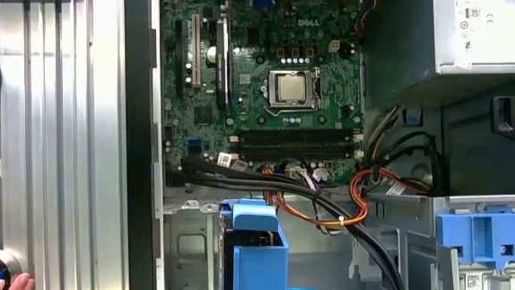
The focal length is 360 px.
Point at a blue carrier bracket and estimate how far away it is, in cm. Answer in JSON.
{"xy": [260, 266], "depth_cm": 12.5}
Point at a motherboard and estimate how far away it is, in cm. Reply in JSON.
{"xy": [262, 70], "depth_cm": 43.4}
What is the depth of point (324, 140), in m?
0.431
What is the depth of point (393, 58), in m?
0.371
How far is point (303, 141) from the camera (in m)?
0.431
